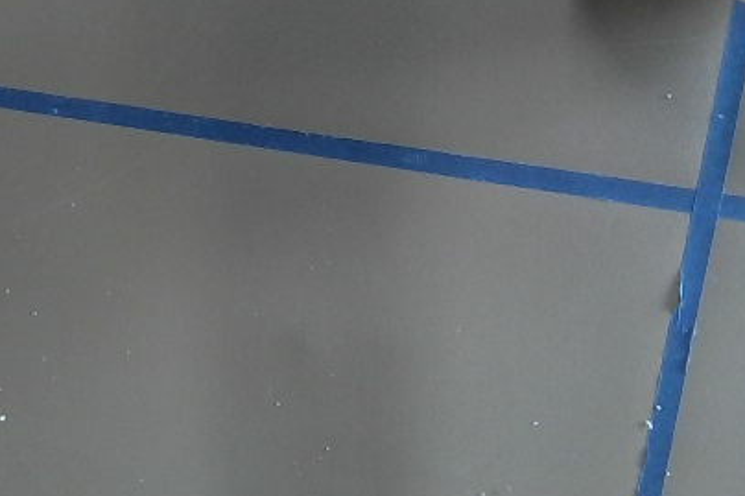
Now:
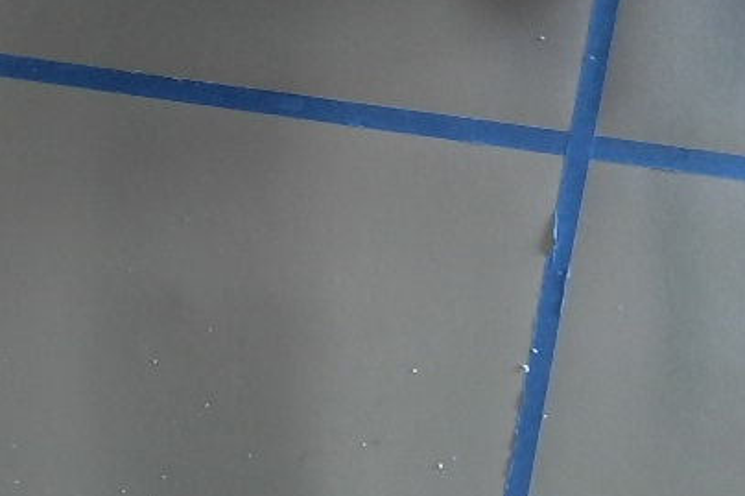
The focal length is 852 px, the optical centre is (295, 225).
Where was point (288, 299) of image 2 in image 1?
[409, 348]
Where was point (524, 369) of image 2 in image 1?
[647, 426]
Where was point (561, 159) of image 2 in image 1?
[688, 216]
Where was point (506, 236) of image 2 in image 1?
[629, 292]
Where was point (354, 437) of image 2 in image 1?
[473, 487]
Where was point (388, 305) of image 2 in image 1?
[508, 356]
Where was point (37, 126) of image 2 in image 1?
[171, 176]
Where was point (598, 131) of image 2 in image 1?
[727, 190]
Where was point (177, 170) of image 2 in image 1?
[303, 220]
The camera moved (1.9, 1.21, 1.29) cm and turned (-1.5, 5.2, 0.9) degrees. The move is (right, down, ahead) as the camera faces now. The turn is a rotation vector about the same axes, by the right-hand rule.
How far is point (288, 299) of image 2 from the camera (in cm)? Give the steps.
Match in image 1: (409, 348)
Lens distortion: small
Without the rotation = (409, 348) rotated by (1.5, -5.2, -0.9) degrees = (332, 323)
Disparity in x = 332 - 288 = 44 px
Pixels from centre = 332 - 295 = 37 px
Depth = (focal length · move right - pixels from centre · move ahead) / disparity = (852 · 1.9 - 37 · 1.29) / 44 = (1618.8 - 47.73) / 44 = 1571.07 / 44 = 35.7 cm
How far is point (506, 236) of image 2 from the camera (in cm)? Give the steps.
Match in image 1: (629, 292)
Lens distortion: small
Without the rotation = (629, 292) rotated by (1.5, -5.2, -0.9) degrees = (543, 263)
Disparity in x = 543 - 506 = 37 px
Pixels from centre = 543 - 295 = 248 px
Depth = (focal length · move right - pixels from centre · move ahead) / disparity = (852 · 1.9 - 248 · 1.29) / 37 = (1618.8 - 319.92) / 37 = 1298.88 / 37 = 35.1 cm
